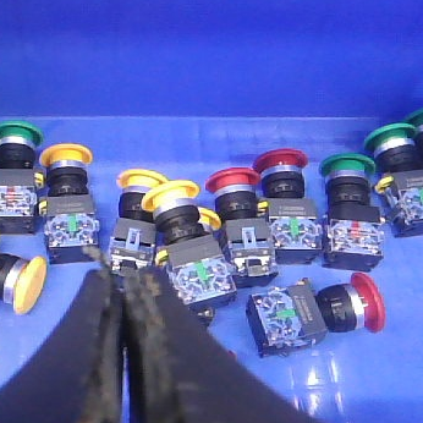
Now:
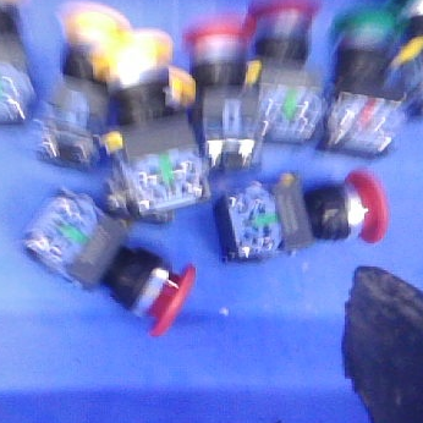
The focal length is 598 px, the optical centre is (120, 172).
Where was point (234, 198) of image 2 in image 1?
[259, 300]
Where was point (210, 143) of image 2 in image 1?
[236, 260]
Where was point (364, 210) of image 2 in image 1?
[365, 305]
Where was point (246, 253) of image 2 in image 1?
[275, 343]
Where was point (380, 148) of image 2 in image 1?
[369, 258]
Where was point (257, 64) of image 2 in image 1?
[264, 202]
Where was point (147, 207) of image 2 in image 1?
[190, 301]
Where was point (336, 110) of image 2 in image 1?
[330, 232]
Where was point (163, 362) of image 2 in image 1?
out of view
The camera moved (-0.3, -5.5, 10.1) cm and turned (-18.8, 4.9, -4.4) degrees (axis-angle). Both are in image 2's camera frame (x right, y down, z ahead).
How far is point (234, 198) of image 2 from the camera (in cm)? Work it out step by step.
In image 1: (259, 300)
Lens distortion: small
Without the rotation = (259, 300) rotated by (18.8, -4.9, 4.4) degrees = (201, 109)
Parallax in y = 109 − 198 = -89 px
Pixels from centre = 109 − 172 = -63 px
Depth = (focal length × move down − pixels from centre × move ahead) / parallax = (598 × (-5.5) − (-63) × 10.1) / (-89) = (-3289 − (-636.3)) / (-89) = -2652.7 / (-89) = 29.8 cm
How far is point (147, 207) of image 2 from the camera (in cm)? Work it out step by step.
In image 1: (190, 301)
Lens distortion: small
Without the rotation = (190, 301) rotated by (18.8, -4.9, 4.4) degrees = (135, 105)
Parallax in y = 105 − 207 = -102 px
Pixels from centre = 105 − 172 = -67 px
Depth = (focal length × move down − pixels from centre × move ahead) / parallax = (598 × (-5.5) − (-67) × 10.1) / (-102) = (-3289 − (-676.7)) / (-102) = -2612.3 / (-102) = 25.6 cm
